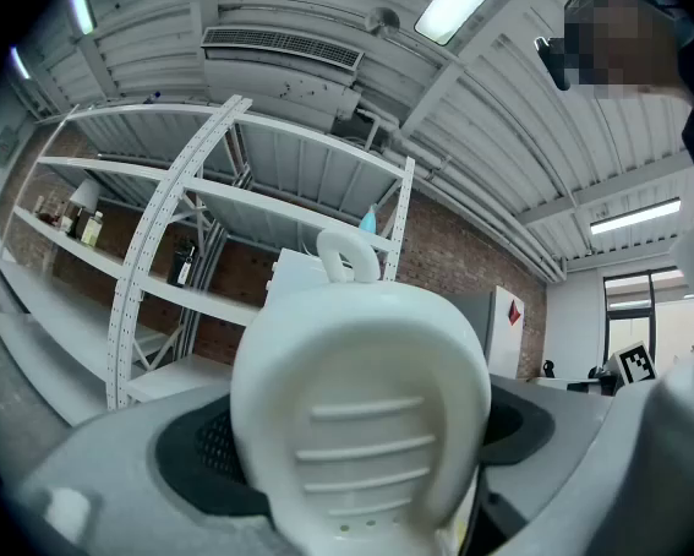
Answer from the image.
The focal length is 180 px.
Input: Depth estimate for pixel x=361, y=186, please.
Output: 40.5 in
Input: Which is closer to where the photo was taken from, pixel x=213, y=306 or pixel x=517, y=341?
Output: pixel x=213, y=306
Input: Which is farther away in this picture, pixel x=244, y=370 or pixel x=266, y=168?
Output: pixel x=266, y=168
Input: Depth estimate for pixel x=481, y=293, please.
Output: 43.6 in
